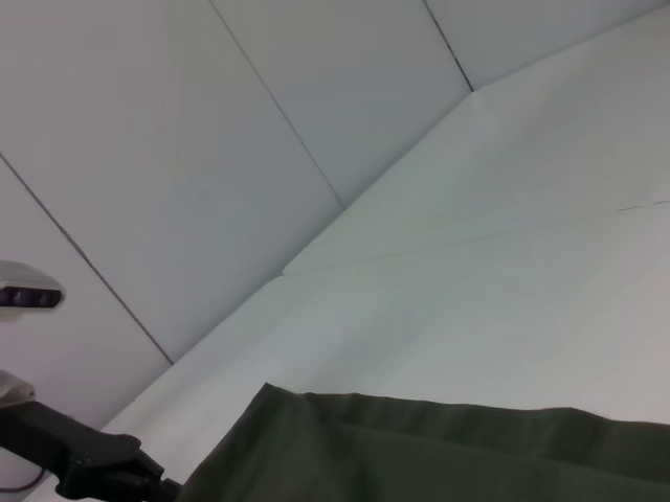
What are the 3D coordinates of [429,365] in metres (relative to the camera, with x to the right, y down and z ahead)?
(0.065, 0.082, 0.467)

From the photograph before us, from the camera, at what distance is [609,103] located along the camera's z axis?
74.0 centimetres

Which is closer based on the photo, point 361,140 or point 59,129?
point 59,129

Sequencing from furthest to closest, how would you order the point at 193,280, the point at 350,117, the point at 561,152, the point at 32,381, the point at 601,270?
the point at 350,117, the point at 193,280, the point at 32,381, the point at 561,152, the point at 601,270

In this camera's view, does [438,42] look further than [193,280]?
Yes

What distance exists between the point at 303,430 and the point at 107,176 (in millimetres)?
557

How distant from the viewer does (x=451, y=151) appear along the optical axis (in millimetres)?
977

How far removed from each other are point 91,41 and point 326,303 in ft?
1.627

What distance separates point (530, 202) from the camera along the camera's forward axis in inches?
24.69

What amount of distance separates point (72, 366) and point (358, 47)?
2.271 ft

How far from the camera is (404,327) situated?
0.548m

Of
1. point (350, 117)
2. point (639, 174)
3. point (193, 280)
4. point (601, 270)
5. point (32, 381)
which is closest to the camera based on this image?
point (601, 270)

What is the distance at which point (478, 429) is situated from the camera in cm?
36.4

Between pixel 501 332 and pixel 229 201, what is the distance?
0.605 meters

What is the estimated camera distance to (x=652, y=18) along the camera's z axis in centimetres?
92.1

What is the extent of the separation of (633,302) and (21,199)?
2.388 ft

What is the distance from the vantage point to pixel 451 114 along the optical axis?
3.892ft

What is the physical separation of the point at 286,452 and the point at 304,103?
71.6cm

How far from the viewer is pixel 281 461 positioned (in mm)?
442

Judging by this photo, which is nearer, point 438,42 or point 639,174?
point 639,174

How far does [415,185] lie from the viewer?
37.03 inches

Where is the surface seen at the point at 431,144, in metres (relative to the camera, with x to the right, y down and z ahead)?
(0.156, -0.188, 1.085)

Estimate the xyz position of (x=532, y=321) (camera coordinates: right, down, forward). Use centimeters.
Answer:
(13.2, 4.6, 43.8)
